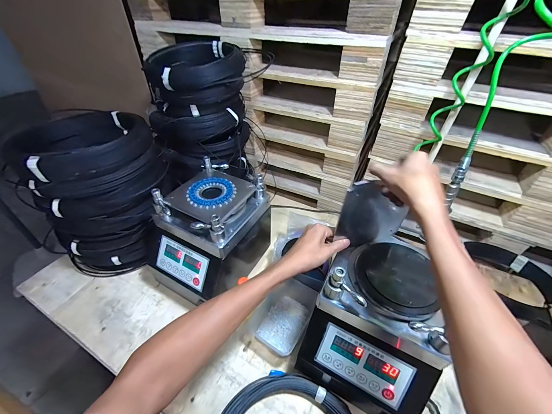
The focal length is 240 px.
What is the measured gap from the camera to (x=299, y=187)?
1.111 m

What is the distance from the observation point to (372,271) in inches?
20.38

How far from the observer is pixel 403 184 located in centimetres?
31.9

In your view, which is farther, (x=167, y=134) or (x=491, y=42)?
(x=167, y=134)

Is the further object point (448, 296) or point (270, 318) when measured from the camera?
point (270, 318)

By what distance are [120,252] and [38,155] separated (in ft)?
1.021

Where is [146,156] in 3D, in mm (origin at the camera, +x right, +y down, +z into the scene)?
(-344, -133, 636)

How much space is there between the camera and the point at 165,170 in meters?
0.662

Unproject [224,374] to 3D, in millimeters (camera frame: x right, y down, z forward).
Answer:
(-116, 375, 537)

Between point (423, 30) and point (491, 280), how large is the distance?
0.754 meters

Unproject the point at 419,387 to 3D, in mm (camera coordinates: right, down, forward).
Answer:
(237, 298, 397)

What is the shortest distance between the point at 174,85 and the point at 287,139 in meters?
0.454

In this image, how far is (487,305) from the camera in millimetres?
227

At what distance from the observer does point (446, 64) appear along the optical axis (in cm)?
62.9

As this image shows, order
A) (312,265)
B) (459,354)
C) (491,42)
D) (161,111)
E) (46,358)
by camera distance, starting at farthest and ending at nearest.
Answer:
(46,358) > (161,111) > (491,42) > (312,265) > (459,354)

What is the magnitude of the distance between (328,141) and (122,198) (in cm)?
69.5

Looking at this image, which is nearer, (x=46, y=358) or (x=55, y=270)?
(x=55, y=270)

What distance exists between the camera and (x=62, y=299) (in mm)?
654

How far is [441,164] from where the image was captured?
817 mm

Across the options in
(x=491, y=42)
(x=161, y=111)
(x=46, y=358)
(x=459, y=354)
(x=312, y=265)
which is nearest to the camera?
(x=459, y=354)

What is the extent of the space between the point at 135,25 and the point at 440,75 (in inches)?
46.98

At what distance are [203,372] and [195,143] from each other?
653mm

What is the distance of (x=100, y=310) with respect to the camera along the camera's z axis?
2.077 feet
